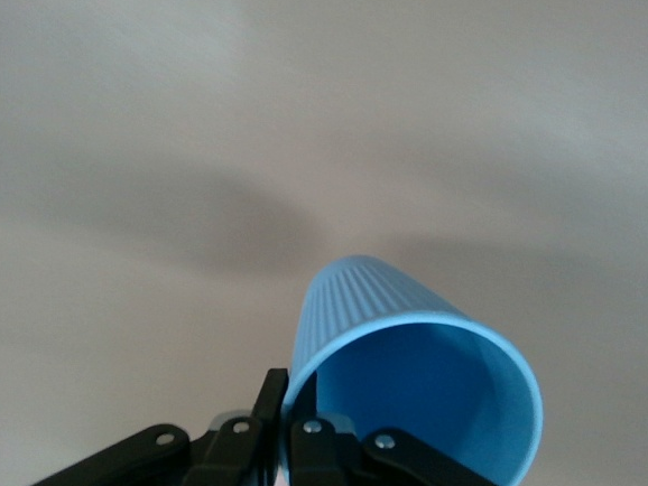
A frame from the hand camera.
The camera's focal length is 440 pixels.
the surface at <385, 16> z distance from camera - 27.3 centimetres
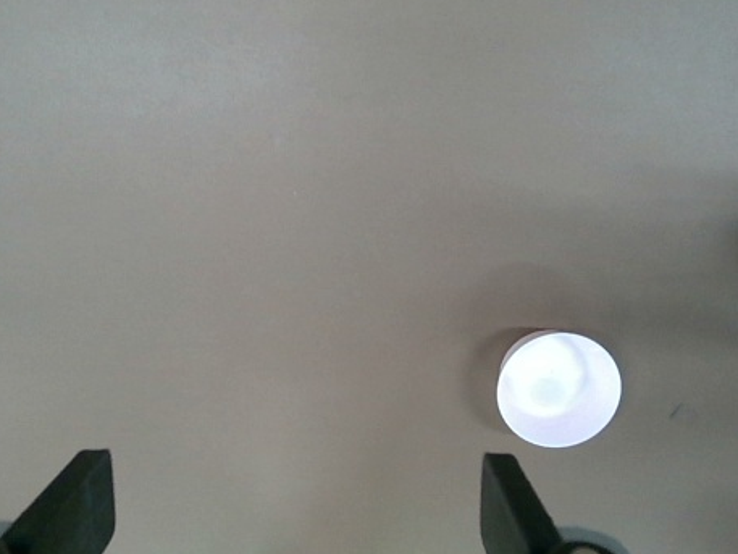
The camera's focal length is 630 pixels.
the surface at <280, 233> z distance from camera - 63.3 centimetres
